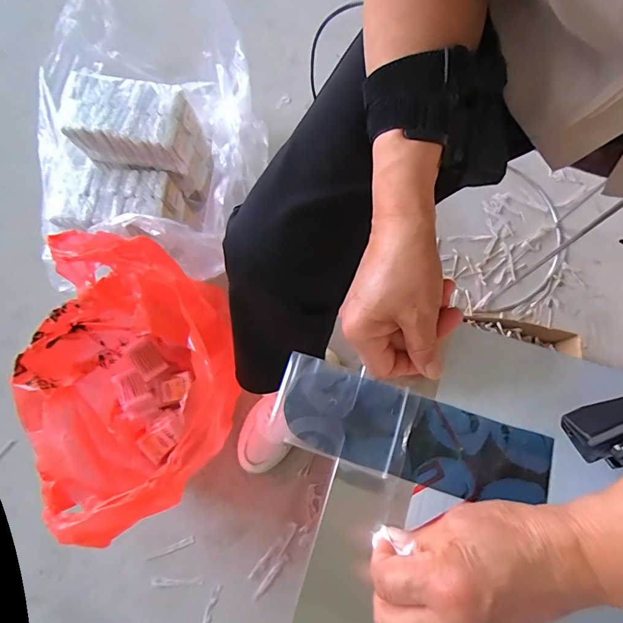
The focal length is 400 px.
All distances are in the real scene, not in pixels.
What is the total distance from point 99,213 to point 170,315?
0.271 metres

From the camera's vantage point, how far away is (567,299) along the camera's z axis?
0.785 meters

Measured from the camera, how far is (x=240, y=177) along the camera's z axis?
60.7 cm

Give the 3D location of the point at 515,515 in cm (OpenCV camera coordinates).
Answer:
(11.6, 11.6, 22.7)

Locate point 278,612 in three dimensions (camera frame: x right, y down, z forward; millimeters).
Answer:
(-55, 497, 651)

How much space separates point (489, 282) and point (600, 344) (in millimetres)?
235

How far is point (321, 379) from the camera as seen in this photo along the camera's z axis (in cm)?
30.6

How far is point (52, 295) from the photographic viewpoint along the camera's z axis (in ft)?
2.529

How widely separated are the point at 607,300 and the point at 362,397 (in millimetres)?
732

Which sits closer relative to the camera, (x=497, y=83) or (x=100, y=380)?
(x=497, y=83)

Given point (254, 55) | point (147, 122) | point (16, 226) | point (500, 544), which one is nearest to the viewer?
point (500, 544)

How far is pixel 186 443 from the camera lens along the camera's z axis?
0.473 metres

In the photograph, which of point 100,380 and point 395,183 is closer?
point 395,183

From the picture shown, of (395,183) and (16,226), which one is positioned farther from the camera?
(16,226)

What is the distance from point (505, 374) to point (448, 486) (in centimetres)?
9.7

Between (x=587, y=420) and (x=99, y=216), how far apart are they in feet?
2.406

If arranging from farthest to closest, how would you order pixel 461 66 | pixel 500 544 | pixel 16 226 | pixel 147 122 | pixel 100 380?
pixel 16 226, pixel 100 380, pixel 147 122, pixel 461 66, pixel 500 544

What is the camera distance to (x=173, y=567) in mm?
682

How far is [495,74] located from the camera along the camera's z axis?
0.272 meters

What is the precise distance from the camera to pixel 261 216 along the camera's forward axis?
31.4 centimetres

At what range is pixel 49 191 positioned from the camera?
0.683 m

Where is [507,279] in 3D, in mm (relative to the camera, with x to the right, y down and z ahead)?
(391, -64, 793)

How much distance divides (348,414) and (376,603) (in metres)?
0.116
